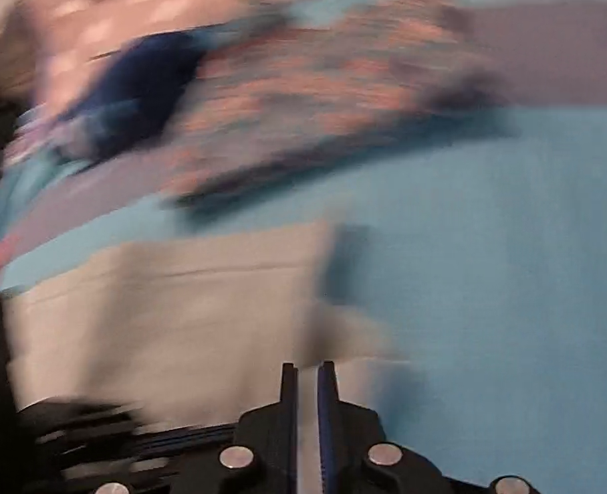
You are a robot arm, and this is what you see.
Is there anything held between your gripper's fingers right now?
No, my gripper's fingers don't appear to be holding anything.
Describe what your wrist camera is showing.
The view is blurry and shows a blue surface with pieces of fabric lying on it. There is a beige cloth near my black gripper, a patterned grey and orange fabric item further back, and dark blue and pinkish fabric towards the top left.
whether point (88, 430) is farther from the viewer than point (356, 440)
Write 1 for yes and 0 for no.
1
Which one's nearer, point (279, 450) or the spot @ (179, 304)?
Point (279, 450).
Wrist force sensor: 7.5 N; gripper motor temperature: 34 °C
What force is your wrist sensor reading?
My wrist force sensor is reading 7.5 N.
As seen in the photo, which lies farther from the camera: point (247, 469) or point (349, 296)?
Point (349, 296).
